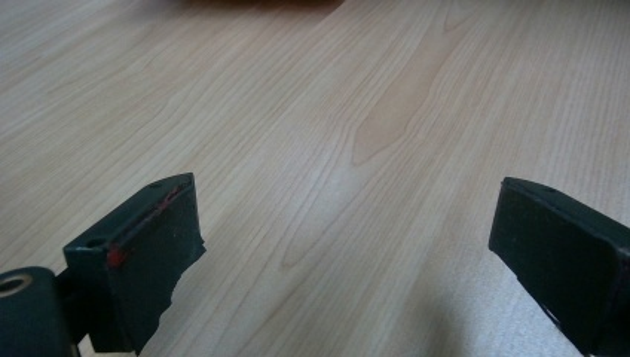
Work out how far pixel (49, 52) is from pixel (394, 127). I need it in m.
Answer: The distance is about 0.291 metres.
Out of pixel (131, 326) and pixel (394, 127), which is closer in?
Answer: Pixel (131, 326), it seems.
distance camera pixel (303, 94)
I need it in m.
Answer: Its depth is about 0.194 metres.
Would pixel (541, 182) be farther from the viewpoint than pixel (49, 52)? Answer yes or no.
Answer: no
How far from the camera would you say pixel (2, 220) is (m)?
Answer: Roughly 0.164 metres.
I'm checking: pixel (497, 143) further than 0.4 metres from the camera? Answer yes or no.
Answer: no
what's the real distance pixel (497, 143) to pixel (131, 326)
I need it in m.
Answer: About 0.162 metres apart.
